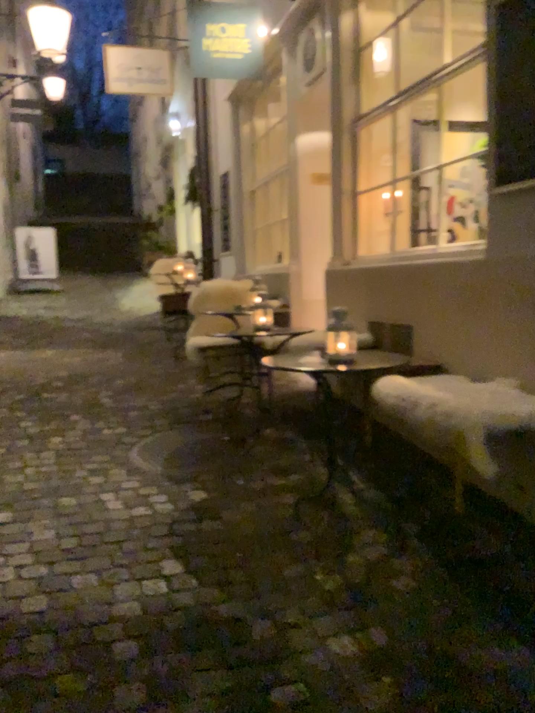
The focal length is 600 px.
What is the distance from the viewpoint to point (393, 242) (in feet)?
12.8

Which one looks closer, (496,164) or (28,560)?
(28,560)

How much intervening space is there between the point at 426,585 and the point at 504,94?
193cm

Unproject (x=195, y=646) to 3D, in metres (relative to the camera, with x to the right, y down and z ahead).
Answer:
(-0.22, 0.92, 1.84)

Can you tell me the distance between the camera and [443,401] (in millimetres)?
2418

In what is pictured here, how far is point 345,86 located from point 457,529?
10.2 feet

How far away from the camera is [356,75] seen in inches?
164

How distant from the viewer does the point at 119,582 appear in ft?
7.04

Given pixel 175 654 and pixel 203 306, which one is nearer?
pixel 175 654

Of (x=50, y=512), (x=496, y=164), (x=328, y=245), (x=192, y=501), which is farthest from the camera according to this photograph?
(x=328, y=245)

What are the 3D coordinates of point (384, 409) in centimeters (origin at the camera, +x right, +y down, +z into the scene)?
(53, 27, 268)

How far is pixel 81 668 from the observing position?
5.65 feet

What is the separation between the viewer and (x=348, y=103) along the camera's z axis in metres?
4.19

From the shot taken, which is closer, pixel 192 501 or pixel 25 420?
pixel 192 501

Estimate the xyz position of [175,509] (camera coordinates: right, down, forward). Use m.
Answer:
(-0.41, 0.74, 2.73)

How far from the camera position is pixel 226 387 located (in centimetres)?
464

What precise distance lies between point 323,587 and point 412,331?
63.0 inches

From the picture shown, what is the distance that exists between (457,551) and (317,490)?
0.75m

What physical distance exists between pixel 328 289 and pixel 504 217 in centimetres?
187

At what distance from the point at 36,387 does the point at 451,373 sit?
10.2 ft

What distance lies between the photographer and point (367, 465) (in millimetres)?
3133

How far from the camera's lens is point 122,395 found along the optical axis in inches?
177

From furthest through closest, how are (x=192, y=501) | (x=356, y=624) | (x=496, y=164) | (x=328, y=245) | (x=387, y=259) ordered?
1. (x=328, y=245)
2. (x=387, y=259)
3. (x=192, y=501)
4. (x=496, y=164)
5. (x=356, y=624)
